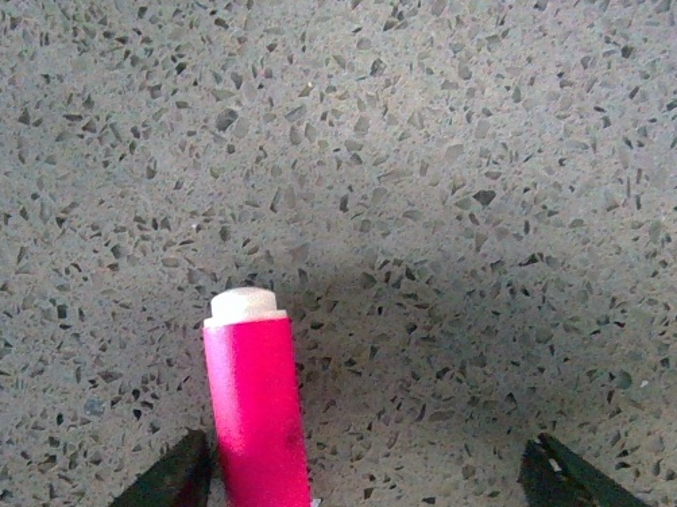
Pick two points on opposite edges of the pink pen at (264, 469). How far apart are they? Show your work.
Actual size ≈ 1.5 cm
Edges: (223, 474), (306, 464)
Apparent size = sqrt((306 - 223)^2 + (474 - 464)^2) = 84 px
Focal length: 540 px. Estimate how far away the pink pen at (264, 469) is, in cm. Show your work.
Depth = focal length * actual size / apparent size = 540 * 1.5 / 84 = 9.6 cm
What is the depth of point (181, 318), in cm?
10.4
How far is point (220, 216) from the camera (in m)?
0.104
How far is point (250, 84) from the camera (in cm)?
10.4
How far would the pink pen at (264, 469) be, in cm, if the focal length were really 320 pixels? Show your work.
Depth = focal length * actual size / apparent size = 320 * 1.5 / 84 = 5.7 cm
